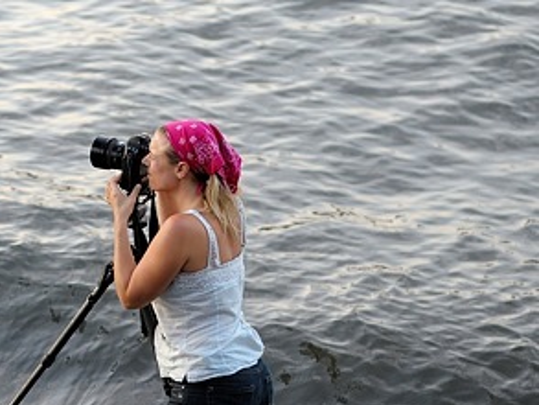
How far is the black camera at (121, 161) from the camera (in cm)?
961.7
